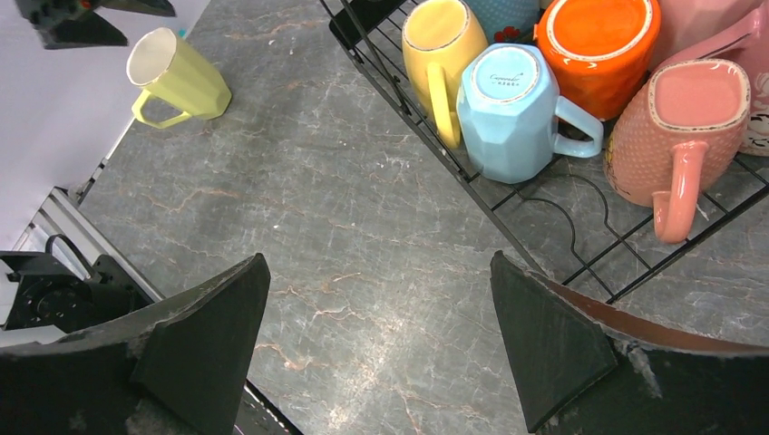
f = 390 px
To help someone find the pink mug at [679, 129], should I tell them to look right of the light blue cup at [511, 103] in the image? Answer: Yes.
If the pink mug at [679, 129] and the light blue cup at [511, 103] got mixed up and traded places, where would the pink mug at [679, 129] sit relative to the light blue cup at [511, 103] afterward, right or left? Answer: Left.
